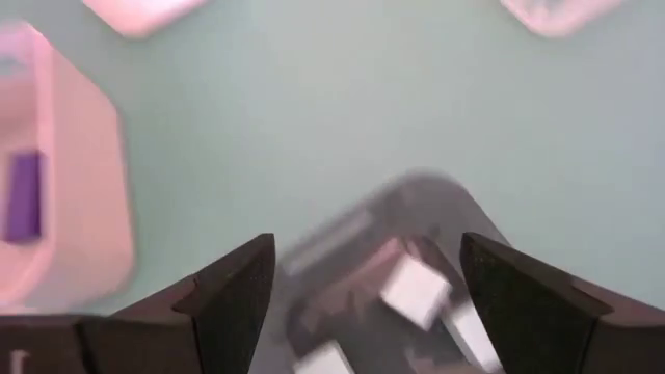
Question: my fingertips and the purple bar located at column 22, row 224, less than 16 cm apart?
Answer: Nope.

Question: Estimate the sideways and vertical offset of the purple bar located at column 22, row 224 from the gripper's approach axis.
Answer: Left by 25.5 cm, then down by 6.2 cm.

